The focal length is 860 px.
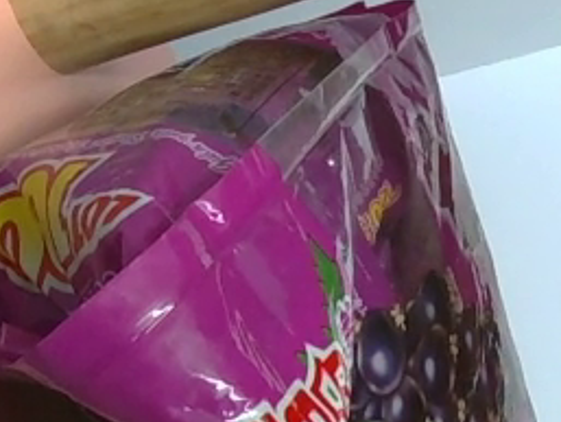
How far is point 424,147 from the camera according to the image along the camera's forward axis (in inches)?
6.76

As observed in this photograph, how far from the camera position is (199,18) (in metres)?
0.185

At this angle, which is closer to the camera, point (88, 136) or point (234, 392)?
point (234, 392)

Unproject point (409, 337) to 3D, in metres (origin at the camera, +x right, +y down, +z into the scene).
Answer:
(0.024, 0.023, 0.156)

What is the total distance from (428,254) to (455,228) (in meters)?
0.013

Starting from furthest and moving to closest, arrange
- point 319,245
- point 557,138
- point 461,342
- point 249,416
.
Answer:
point 557,138, point 461,342, point 319,245, point 249,416

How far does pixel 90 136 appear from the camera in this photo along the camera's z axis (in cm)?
14.3

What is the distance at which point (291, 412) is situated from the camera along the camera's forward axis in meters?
0.117

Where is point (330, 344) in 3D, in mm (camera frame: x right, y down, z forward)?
(8, 20, 128)

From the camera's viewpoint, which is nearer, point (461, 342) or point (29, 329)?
point (29, 329)

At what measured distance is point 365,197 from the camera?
0.501 feet

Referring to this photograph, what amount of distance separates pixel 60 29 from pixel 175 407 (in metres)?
0.102

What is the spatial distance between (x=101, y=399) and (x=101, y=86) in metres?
0.108

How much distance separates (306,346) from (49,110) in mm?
86

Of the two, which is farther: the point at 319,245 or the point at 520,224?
the point at 520,224

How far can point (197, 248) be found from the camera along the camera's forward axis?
117 mm

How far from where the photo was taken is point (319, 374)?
0.123 metres

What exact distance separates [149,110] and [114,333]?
51 mm

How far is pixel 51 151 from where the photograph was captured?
14.2 centimetres

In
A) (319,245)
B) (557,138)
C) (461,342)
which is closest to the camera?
(319,245)

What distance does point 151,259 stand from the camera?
4.44 inches

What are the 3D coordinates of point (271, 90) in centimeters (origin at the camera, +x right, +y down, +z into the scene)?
(-0.1, -2.0, 14.8)

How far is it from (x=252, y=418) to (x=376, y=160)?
62 mm
